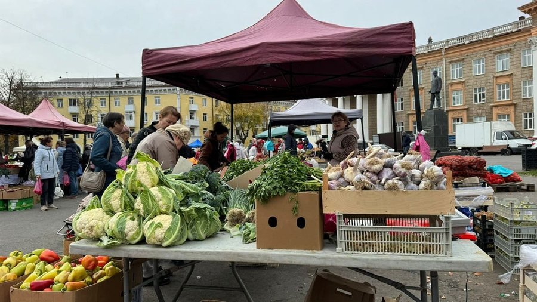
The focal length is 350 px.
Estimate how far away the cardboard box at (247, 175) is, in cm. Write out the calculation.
Edges: (227, 184), (264, 165)
True span ≈ 39.8 cm
Span in pixels = √((264 − 227)² + (184 − 165)²) = 42 px
Depth = focal length × true span ÷ span in pixels = 350 × 39.8 ÷ 42 = 331.7 cm
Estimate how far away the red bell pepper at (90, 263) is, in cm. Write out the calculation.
Edges: (80, 262), (98, 262)
True span ≈ 14.0 cm
Span in pixels = 98 − 80 = 18 px
Depth = focal length × true span ÷ span in pixels = 350 × 14.0 ÷ 18 = 272.2 cm
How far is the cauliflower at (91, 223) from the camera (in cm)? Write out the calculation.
Edges: (73, 219), (108, 219)
True span ≈ 23.7 cm
Span in pixels = 108 − 73 = 35 px
Depth = focal length × true span ÷ span in pixels = 350 × 23.7 ÷ 35 = 237.0 cm
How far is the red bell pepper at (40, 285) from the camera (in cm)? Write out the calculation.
Edges: (29, 285), (53, 284)
True span ≈ 16.6 cm
Span in pixels = √((53 − 29)² + (285 − 284)²) = 24 px
Depth = focal length × true span ÷ span in pixels = 350 × 16.6 ÷ 24 = 242.1 cm
